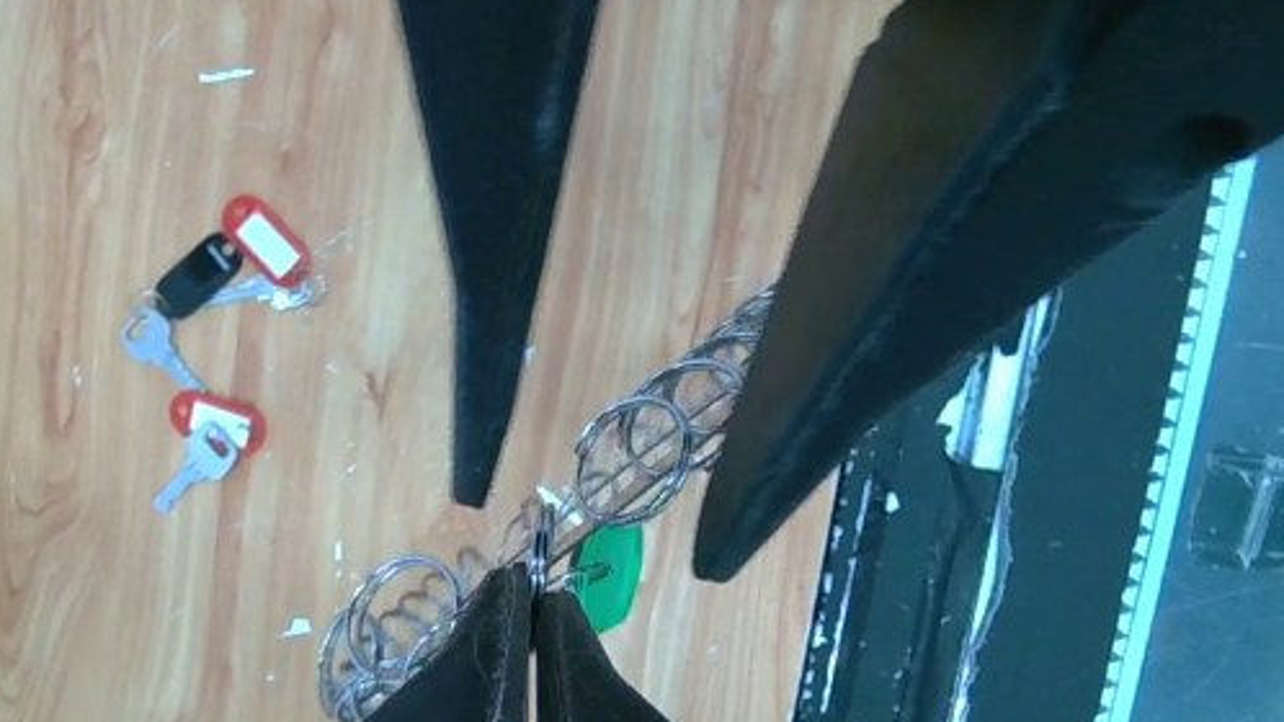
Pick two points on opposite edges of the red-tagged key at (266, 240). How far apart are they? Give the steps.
Actual span ≈ 4.9 cm
Opposite edges: (229, 203), (304, 278)
Span in pixels = √((304 − 229)² + (278 − 203)²) = 106 px
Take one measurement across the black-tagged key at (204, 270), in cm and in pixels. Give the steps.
Actual span ≈ 4.4 cm
Opposite edges: (161, 310), (231, 246)
Span in pixels = √((231 − 161)² + (310 − 246)²) = 95 px
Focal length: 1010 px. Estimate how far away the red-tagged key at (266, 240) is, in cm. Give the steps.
Distance from the camera = focal length × actual span / span in pixels = 1010 × 4.9 / 106 = 46.7 cm
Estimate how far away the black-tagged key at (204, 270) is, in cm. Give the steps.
Distance from the camera = focal length × actual span / span in pixels = 1010 × 4.4 / 95 = 46.8 cm
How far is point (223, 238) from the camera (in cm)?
45.5
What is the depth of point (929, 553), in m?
0.417
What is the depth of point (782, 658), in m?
0.431
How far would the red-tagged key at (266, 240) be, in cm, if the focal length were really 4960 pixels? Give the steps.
Distance from the camera = focal length × actual span / span in pixels = 4960 × 4.9 / 106 = 229.3 cm
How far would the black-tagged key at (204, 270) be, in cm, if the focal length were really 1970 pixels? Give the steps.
Distance from the camera = focal length × actual span / span in pixels = 1970 × 4.4 / 95 = 91.2 cm
